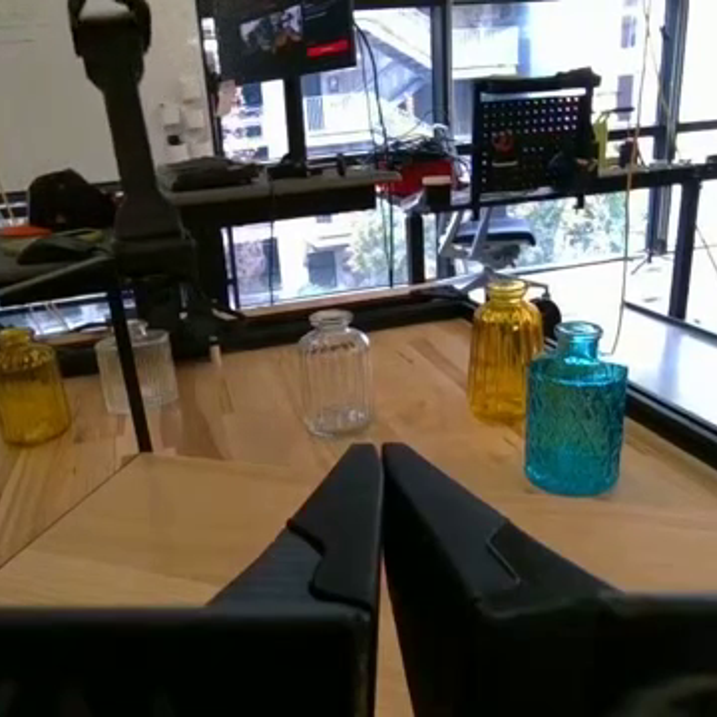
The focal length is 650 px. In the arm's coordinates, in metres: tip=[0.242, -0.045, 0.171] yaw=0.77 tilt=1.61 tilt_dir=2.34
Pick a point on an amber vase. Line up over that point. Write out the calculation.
Amber vase: pixel (508, 341)
Where the gripper would land: below the image
Gap right in the image ≈ 0.137 m
Gap up in the image ≈ 0.412 m
Image right, in the arm's axes = (cos(yaw), sin(yaw)) = (cos(0.77), sin(0.77)) = (0.718, 0.696)
Image up, in the arm's axes = (-sin(yaw), cos(yaw)) = (-0.696, 0.718)
Move = gap right · image right + gap up · image up = 0.137 · (0.718, 0.696) + 0.412 · (-0.696, 0.718) = (-0.188, 0.391) m
Target = tip + move = (0.242, -0.045) + (-0.188, 0.391) = (0.054, 0.346) m
Length of the move = √((-0.188)² + 0.391²) = 0.434 m
Lined up before moving (within 0.02 m)? 0.434 ≥ 0.02, so no
